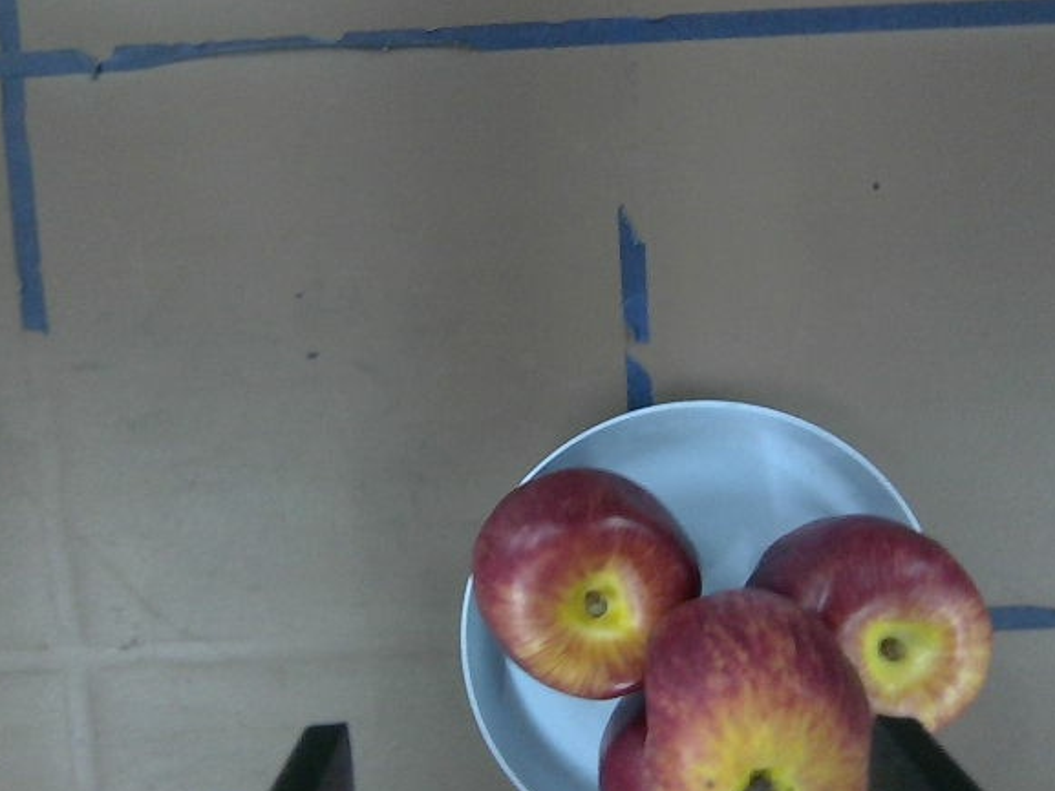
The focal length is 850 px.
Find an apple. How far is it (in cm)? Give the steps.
Pixel: (582, 558)
Edges: (521, 667), (638, 484)
Span in pixels = sqrt((638 - 521)^2 + (667 - 484)^2) = 217 px
Physical span ≈ 7.1 cm
Distance from the camera = focal length * physical span / span in pixels = 850 * 7.1 / 217 = 27.8 cm
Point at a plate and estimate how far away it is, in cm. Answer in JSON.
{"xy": [745, 472], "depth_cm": 33.1}
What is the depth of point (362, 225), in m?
0.332
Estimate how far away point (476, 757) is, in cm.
34.8
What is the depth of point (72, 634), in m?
0.347
